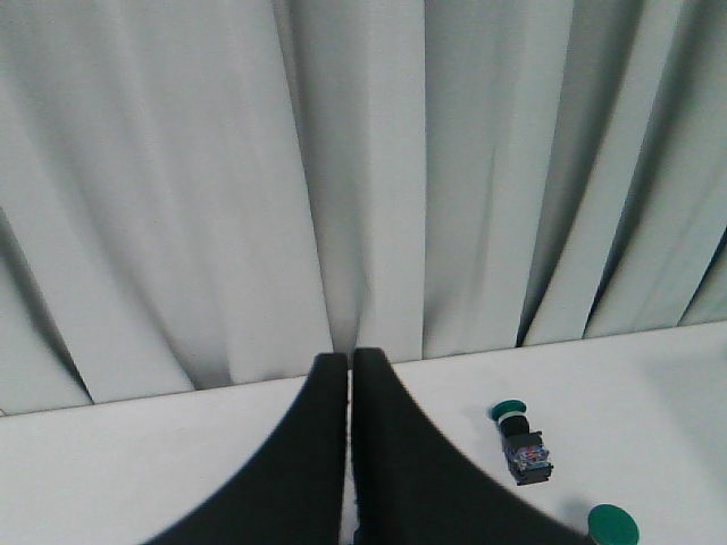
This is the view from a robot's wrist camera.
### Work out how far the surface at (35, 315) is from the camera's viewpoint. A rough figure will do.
Roughly 0.56 m from the viewpoint.

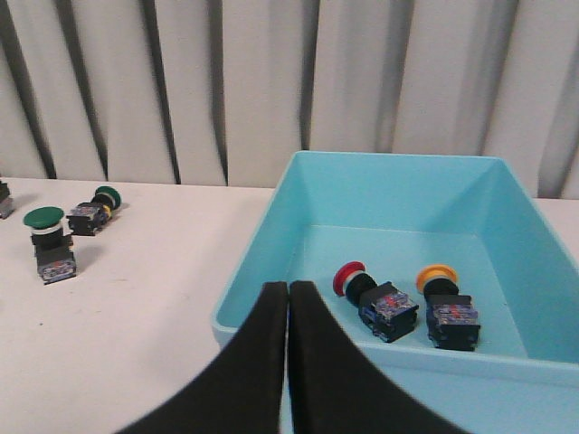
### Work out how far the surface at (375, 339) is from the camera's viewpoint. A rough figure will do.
Roughly 0.40 m from the viewpoint.

